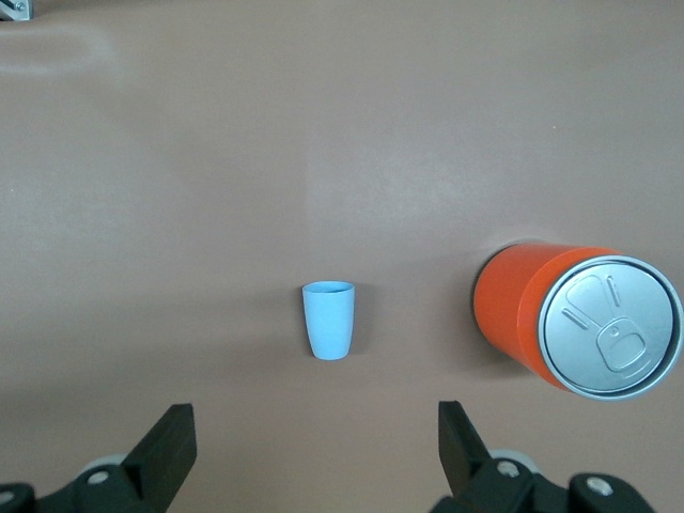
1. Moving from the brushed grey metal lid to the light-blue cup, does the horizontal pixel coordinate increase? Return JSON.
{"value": "no"}
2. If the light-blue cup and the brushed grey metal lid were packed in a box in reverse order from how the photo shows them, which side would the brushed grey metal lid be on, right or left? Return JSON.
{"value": "left"}
